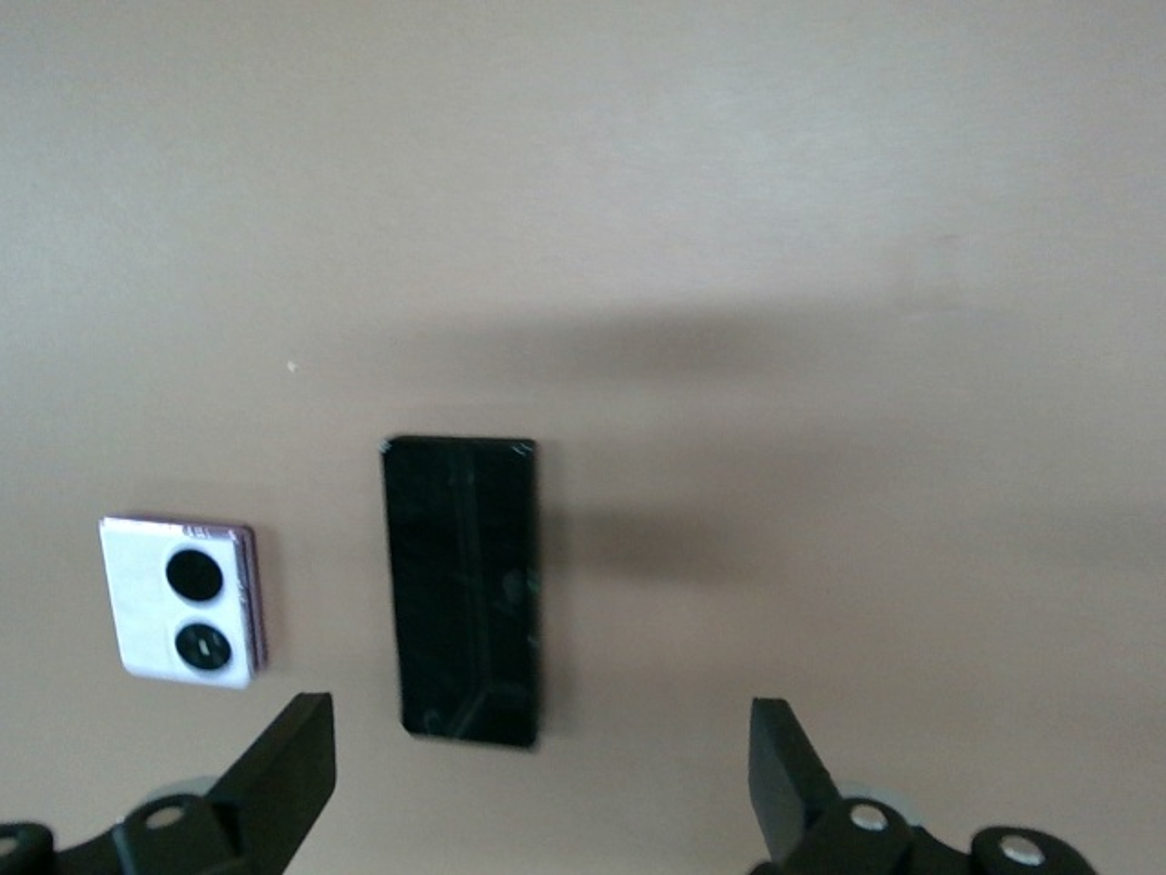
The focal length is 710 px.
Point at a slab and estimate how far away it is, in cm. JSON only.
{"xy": [463, 589], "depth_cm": 33.1}
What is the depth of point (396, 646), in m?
0.358
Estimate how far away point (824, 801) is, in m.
0.112
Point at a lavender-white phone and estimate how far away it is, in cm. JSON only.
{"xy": [184, 597], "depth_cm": 35.2}
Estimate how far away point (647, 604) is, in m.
0.330
